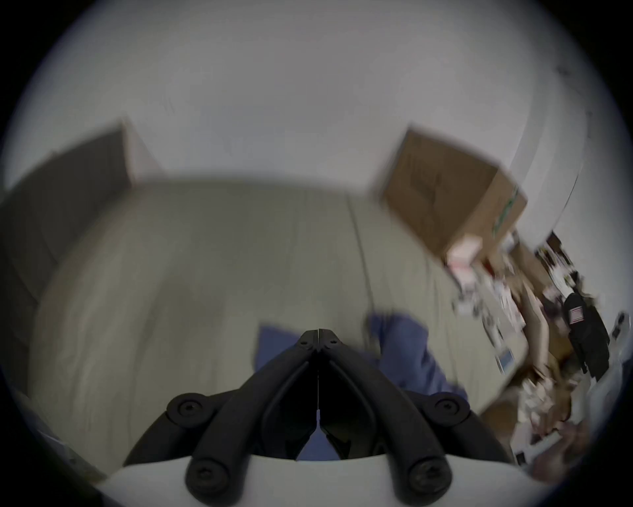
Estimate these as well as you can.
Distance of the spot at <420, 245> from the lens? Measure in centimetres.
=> Its depth is about 74.5 cm.
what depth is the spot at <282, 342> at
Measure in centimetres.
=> Close to 32.3 cm.
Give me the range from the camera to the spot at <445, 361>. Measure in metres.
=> Its depth is about 0.362 m.
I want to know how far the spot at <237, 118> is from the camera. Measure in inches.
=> I'd say 26.1 in.
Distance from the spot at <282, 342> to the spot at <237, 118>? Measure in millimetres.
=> I get 909 mm.
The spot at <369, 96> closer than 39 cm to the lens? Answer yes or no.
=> no
